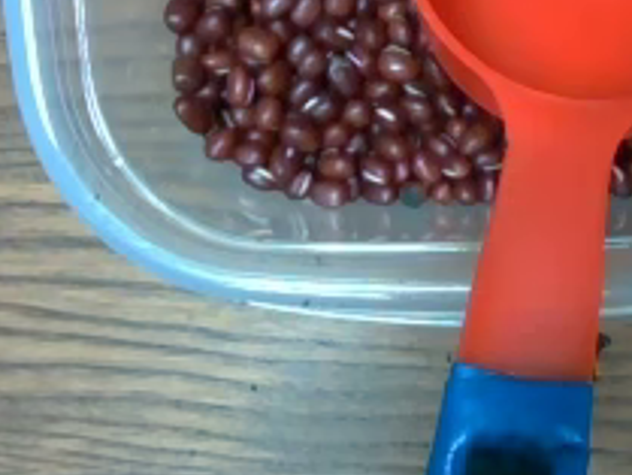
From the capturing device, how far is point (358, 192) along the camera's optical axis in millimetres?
194

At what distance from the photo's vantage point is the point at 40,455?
0.250 meters

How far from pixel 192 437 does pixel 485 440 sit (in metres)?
0.120

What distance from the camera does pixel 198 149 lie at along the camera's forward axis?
234 mm

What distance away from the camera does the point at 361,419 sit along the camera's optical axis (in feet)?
0.755

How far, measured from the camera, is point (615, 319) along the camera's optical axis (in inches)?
8.44

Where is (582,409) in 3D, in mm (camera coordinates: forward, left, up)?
(133, -37, -24)

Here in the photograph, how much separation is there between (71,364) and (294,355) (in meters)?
0.055

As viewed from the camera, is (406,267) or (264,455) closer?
(406,267)

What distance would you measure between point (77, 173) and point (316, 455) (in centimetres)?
10.4

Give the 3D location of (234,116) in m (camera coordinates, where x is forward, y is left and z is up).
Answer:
(0.194, 0.015, 0.023)

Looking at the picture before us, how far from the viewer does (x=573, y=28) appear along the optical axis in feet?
0.547

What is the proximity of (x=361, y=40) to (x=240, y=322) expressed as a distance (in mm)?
77

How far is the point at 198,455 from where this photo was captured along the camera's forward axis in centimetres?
24.0

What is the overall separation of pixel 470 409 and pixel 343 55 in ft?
0.276

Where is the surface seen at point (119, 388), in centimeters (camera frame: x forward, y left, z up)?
(24.3, 4.6, -3.6)

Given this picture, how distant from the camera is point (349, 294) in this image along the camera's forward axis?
0.508 feet

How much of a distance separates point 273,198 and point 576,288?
0.083 metres

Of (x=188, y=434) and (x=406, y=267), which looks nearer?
(x=406, y=267)

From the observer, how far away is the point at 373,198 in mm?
193
